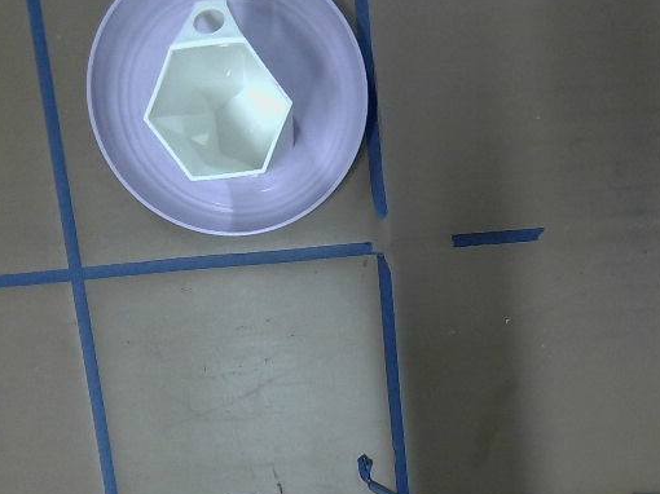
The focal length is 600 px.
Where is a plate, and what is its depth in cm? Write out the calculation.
Location: (287, 18)
Opposite edges: (88, 104), (366, 104)
Size in pixels = 366 - 88 = 278 px
Real size ≈ 20.0 cm
Depth = focal length * real size / size in pixels = 600 * 20.0 / 278 = 43.2 cm
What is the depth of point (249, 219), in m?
0.455
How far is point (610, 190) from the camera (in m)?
0.478
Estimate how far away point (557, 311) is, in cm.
49.1
